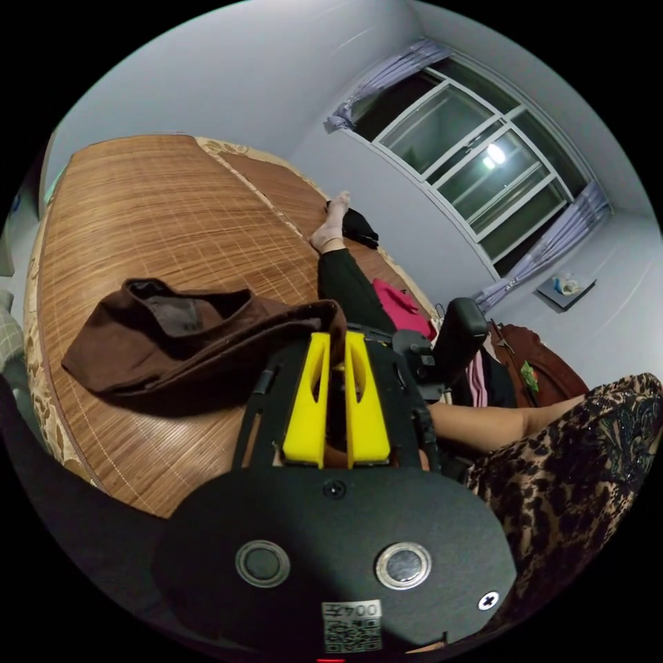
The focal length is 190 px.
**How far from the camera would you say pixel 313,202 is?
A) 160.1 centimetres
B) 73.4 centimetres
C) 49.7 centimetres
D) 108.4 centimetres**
D

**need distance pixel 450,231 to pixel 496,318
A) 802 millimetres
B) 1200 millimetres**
B

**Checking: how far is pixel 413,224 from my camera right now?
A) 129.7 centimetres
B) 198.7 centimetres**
B

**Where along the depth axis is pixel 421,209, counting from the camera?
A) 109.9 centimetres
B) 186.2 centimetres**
B

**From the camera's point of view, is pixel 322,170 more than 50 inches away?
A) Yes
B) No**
A

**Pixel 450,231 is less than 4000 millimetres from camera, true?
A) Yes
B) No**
A

